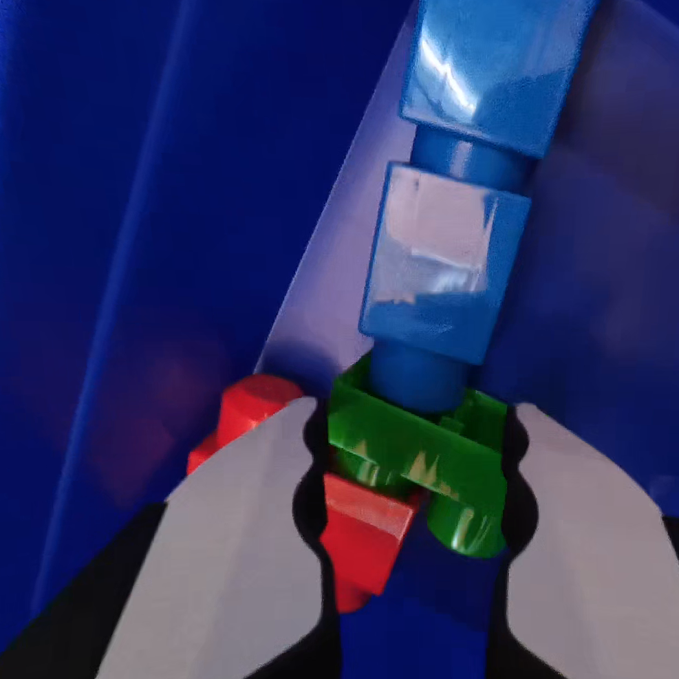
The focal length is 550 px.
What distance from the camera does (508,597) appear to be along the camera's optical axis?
68 mm

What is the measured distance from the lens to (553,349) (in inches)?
6.08

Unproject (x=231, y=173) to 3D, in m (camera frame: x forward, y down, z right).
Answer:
(0.115, -0.029, -0.019)

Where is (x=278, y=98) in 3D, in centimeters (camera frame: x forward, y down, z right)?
(11.5, -4.2, -1.0)

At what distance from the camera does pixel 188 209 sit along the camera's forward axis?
10.9cm

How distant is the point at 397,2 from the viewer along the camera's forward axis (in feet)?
0.44

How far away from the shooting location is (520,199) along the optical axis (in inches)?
4.29

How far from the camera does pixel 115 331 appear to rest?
0.356 ft

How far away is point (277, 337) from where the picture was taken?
177 mm

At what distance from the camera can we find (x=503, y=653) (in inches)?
2.48
